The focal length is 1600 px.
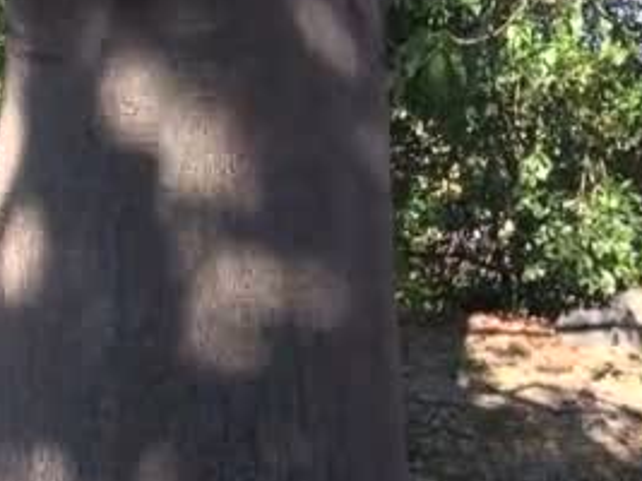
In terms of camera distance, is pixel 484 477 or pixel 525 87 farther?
pixel 525 87

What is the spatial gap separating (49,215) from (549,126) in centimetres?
652

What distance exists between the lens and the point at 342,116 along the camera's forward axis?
215cm

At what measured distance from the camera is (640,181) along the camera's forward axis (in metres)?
8.68

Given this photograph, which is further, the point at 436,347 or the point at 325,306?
the point at 436,347

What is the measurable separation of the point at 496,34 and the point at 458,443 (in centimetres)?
183

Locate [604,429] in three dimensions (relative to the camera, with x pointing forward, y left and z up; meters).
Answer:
(6.35, -1.11, -0.74)

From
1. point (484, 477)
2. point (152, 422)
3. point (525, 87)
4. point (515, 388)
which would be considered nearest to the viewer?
point (152, 422)

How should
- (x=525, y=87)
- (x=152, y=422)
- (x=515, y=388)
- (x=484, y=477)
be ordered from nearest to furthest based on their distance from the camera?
(x=152, y=422), (x=484, y=477), (x=515, y=388), (x=525, y=87)

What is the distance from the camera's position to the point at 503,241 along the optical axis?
867cm

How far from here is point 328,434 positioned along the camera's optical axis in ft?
6.87

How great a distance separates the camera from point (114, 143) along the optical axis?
202cm

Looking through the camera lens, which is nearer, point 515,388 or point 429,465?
point 429,465

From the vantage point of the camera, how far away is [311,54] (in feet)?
6.91

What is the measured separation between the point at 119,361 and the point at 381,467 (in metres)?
0.41

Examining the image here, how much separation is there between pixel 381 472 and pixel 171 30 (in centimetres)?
67

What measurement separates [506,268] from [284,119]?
676cm

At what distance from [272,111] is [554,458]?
4126 mm

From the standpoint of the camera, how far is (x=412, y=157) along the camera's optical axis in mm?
8420

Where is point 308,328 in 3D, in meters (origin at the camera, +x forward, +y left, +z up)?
(2.07, 0.02, -0.11)

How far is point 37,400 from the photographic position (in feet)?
6.80

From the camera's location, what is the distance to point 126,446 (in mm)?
2013

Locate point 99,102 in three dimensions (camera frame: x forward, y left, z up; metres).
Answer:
(2.03, 0.28, 0.18)
